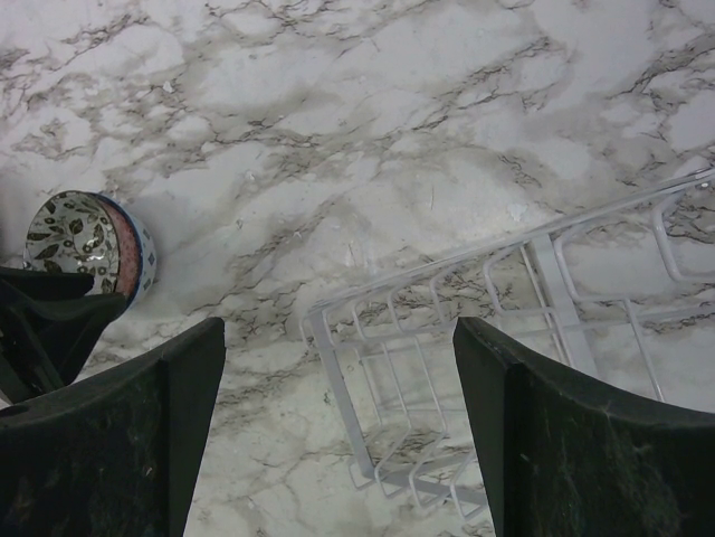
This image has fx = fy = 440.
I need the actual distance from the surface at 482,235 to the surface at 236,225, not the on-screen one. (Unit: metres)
approx. 0.220 m
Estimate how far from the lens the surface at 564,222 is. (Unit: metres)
approx. 0.347 m
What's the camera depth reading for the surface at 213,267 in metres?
approx. 0.414 m
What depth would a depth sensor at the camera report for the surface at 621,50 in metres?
approx. 0.336 m
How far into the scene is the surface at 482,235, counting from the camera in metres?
approx. 0.362 m
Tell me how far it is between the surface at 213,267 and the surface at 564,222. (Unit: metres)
approx. 0.309 m
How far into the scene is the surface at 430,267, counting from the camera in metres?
approx. 0.370 m
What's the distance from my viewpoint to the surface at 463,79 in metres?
approx. 0.361 m
